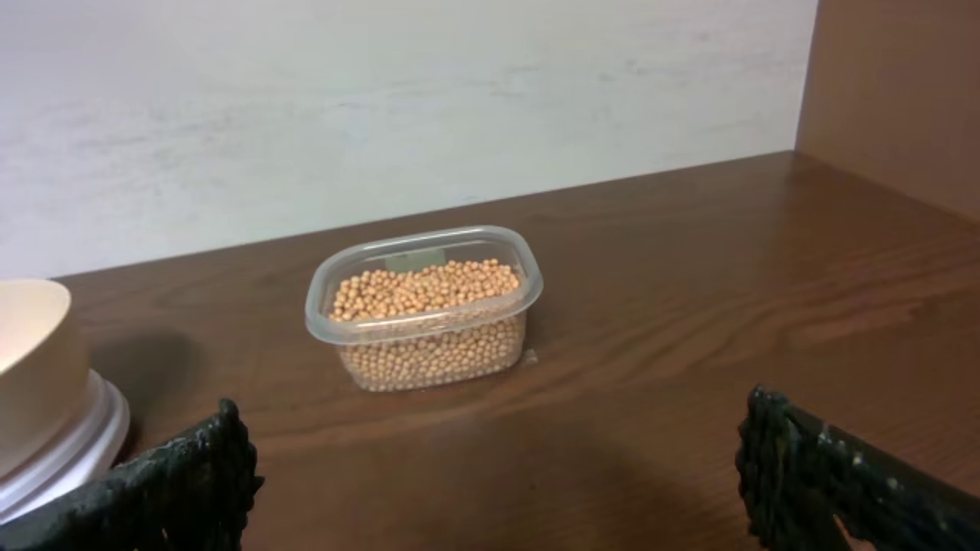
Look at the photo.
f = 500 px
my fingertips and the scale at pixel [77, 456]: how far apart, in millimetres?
325 millimetres
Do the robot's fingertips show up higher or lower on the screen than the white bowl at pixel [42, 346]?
Lower
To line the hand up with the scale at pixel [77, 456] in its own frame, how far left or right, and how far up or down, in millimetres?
Left by 246 millimetres, down by 152 millimetres
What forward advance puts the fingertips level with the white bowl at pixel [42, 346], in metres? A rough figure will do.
0.15 metres
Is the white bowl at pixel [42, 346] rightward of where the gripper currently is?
No
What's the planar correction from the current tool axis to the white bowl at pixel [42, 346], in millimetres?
Left by 244 millimetres, down by 78 millimetres
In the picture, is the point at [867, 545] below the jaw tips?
Yes
